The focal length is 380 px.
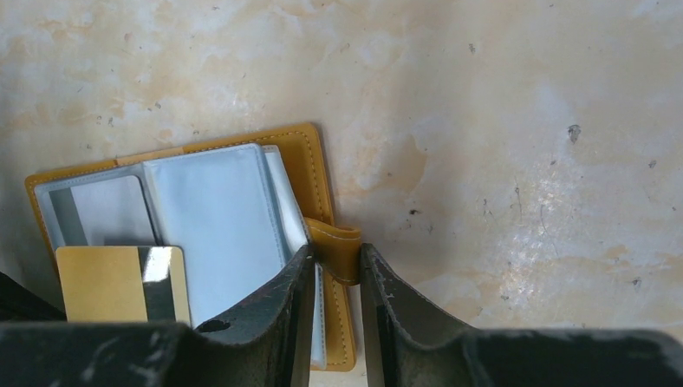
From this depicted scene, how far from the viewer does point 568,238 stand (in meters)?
0.129

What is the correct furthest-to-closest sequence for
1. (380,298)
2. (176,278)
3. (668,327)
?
(176,278), (668,327), (380,298)

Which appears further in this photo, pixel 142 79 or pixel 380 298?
pixel 142 79

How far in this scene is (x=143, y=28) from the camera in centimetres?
16.3

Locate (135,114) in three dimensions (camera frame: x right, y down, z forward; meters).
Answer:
(-0.093, -0.036, 0.172)

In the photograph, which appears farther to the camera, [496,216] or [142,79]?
[142,79]

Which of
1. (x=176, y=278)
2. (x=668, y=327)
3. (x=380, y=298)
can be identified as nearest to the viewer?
(x=380, y=298)

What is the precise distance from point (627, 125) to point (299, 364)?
0.124m

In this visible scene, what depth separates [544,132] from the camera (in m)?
0.125

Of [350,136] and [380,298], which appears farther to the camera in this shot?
[350,136]

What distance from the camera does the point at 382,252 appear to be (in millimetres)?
149

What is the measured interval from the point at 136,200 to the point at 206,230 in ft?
0.122

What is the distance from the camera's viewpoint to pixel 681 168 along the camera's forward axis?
0.380 ft

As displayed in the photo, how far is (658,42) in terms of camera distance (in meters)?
0.112

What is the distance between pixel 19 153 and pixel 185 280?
12.0cm

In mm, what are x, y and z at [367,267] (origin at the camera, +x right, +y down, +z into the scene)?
(8, 24, 119)

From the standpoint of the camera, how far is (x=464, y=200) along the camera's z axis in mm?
137

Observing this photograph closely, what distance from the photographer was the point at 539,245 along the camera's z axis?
0.433ft

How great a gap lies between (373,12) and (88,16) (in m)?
0.130

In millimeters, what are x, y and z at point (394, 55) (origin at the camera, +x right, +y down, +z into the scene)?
(19, -50, 135)

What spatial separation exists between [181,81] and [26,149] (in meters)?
0.103

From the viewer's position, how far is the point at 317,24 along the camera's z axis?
0.141 m

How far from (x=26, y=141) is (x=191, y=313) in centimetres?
12.7
